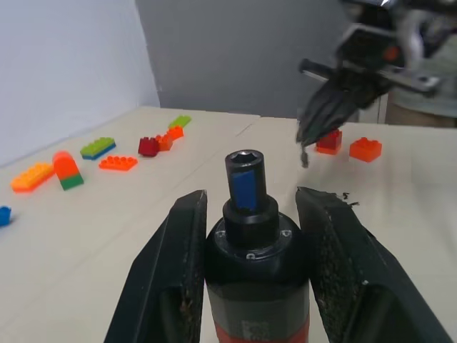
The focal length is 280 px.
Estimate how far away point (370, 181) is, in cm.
34.5
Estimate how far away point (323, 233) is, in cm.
7.0
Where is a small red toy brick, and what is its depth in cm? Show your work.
Pixel: (365, 150)
Endpoints: (351, 145), (380, 153)
Span in pixels = √((380 - 351)² + (153 - 145)²) = 30 px
Actual span ≈ 4.0 cm
Depth = focal length × actual span / span in pixels = 280 × 4.0 / 30 = 37.3 cm
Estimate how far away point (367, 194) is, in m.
0.32
